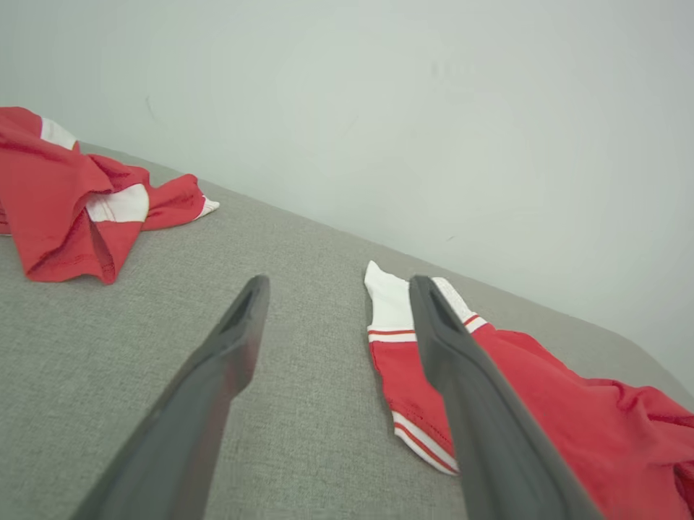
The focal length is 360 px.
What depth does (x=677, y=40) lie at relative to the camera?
0.526 meters

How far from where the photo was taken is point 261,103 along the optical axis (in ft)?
1.763

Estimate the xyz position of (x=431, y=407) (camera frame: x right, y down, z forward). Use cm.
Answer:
(5.7, 9.9, 24.1)

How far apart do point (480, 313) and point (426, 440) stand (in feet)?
0.750

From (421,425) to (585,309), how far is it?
73.6cm

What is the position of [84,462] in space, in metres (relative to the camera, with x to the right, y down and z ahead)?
(-0.123, 0.095, 0.159)

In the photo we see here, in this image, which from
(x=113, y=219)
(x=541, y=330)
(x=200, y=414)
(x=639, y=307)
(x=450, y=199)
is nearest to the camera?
(x=200, y=414)

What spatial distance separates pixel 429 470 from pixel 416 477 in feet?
0.040

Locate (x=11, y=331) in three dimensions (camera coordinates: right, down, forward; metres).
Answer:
(-0.187, 0.040, 0.185)

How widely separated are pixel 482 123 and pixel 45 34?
67.7 cm

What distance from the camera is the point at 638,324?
0.823 meters

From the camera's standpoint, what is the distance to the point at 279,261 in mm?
337

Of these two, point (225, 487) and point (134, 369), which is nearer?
point (225, 487)

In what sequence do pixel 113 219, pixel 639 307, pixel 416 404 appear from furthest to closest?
pixel 639 307 → pixel 113 219 → pixel 416 404

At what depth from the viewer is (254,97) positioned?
1.747ft

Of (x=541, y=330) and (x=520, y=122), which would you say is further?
(x=520, y=122)

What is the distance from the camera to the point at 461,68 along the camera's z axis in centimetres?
53.0

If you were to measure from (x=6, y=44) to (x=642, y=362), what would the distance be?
42.77 inches

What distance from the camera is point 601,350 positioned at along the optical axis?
0.509 metres

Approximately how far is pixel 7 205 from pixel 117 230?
0.222ft

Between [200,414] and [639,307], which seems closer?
[200,414]

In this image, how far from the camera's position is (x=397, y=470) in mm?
218

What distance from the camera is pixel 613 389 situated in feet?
1.058
